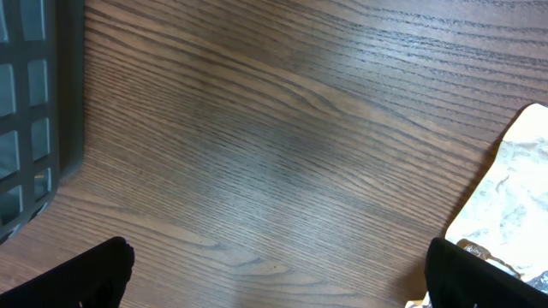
In this image, the crinkled pale plastic packet sits on the gripper's right.
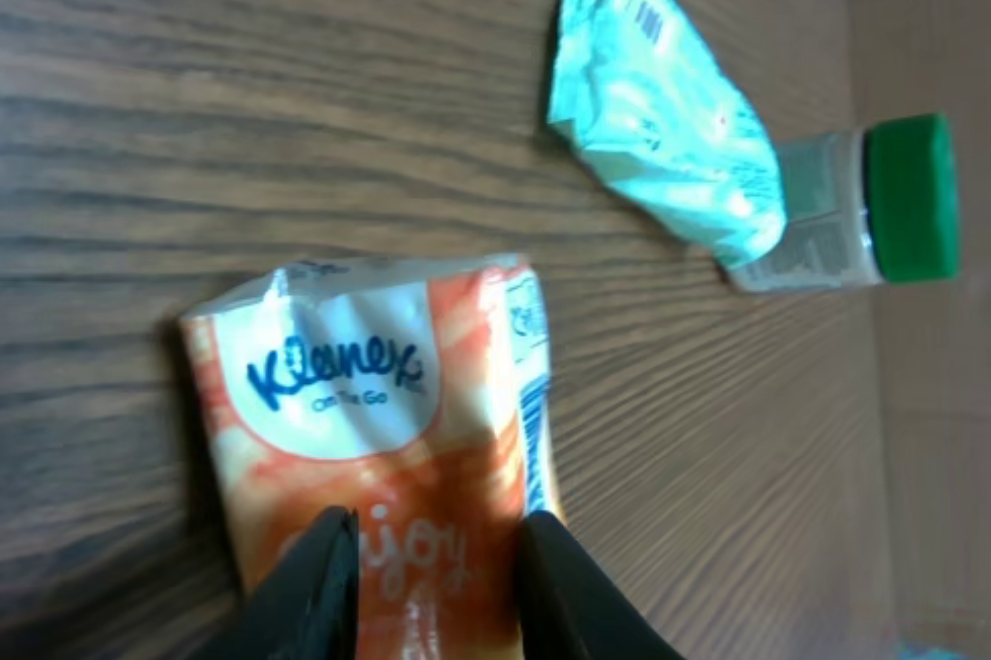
In this image, the orange Kleenex tissue pack sits on the gripper's left.
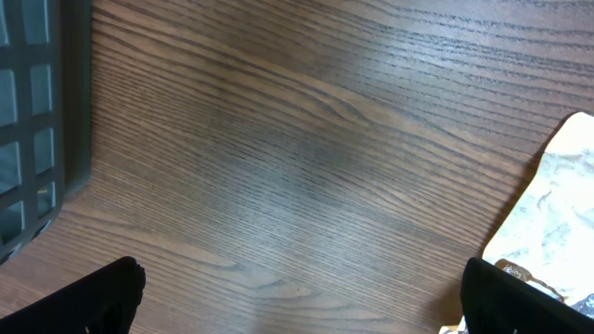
In this image, the crinkled pale plastic packet sits on the gripper's right.
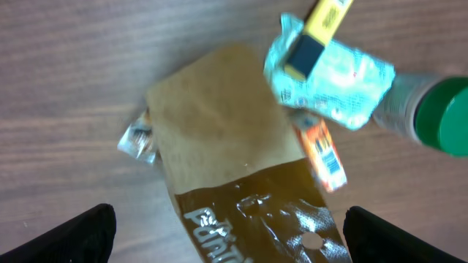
In this image, the orange packet sits on the gripper's right.
